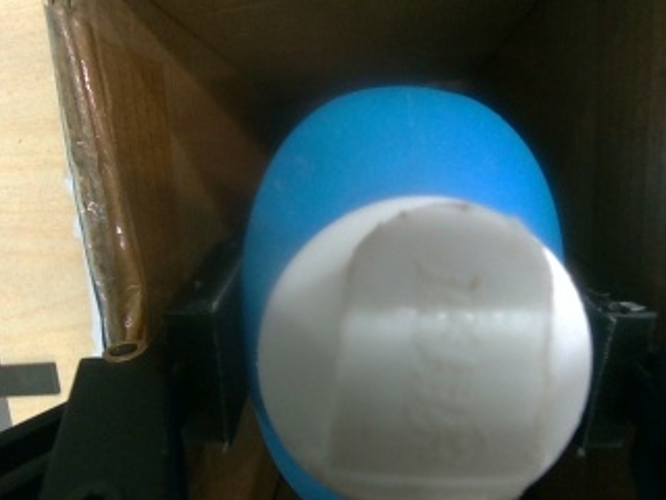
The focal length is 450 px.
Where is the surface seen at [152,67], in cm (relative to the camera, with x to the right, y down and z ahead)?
(-3.9, -3.9, 9.8)

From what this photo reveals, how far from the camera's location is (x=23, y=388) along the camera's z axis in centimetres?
29.3

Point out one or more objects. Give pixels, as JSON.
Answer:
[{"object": "blue-and-white bottle", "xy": [411, 313]}]

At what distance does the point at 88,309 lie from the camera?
27.9 cm

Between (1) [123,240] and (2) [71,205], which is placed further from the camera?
(2) [71,205]

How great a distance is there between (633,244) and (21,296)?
324 mm

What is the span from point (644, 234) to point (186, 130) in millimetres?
103

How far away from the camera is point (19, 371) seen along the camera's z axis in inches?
11.49

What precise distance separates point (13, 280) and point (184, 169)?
241 millimetres

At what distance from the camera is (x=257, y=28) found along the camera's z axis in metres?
0.122

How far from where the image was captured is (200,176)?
0.391ft

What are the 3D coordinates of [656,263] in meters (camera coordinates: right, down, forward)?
(0.054, 0.002, 0.073)

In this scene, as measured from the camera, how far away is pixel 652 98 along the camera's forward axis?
0.077m

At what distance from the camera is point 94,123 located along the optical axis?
0.256 ft

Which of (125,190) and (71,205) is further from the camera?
(71,205)

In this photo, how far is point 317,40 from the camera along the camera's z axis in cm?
13.6

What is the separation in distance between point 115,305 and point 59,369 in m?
0.266

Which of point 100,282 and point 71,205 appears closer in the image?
point 100,282
